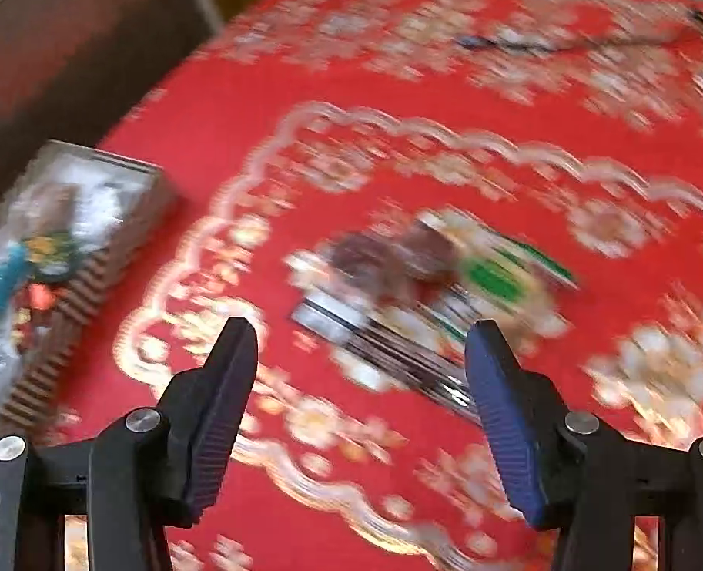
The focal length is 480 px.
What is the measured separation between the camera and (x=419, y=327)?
0.275m

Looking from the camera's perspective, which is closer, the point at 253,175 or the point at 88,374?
the point at 88,374

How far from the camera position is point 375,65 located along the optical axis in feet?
1.346

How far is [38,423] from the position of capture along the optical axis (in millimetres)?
308

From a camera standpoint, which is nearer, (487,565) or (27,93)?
(487,565)

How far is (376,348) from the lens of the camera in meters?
0.270

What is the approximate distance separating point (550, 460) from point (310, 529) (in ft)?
0.650

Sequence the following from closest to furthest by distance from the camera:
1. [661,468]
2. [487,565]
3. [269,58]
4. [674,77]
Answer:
[661,468] < [487,565] < [674,77] < [269,58]

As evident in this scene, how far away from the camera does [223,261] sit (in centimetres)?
33.8

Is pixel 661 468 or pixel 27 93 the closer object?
pixel 661 468

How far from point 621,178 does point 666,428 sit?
0.564 ft

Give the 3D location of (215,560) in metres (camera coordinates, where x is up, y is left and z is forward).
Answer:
(-0.162, 0.078, 0.234)

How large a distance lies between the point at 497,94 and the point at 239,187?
22.5 cm

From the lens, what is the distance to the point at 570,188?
0.291 metres

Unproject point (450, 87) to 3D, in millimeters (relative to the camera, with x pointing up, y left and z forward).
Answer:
(166, -85, 370)

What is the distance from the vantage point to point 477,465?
0.228 metres

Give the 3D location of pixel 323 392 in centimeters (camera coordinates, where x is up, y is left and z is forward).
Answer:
(-6.3, 1.7, 27.1)

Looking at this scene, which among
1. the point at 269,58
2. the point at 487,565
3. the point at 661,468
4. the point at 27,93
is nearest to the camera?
the point at 661,468

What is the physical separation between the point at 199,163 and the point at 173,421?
36.5 cm

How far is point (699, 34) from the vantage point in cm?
32.6

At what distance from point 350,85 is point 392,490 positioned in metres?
0.336

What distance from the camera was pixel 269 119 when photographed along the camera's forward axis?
0.410m

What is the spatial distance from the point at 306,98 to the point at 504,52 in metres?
0.190
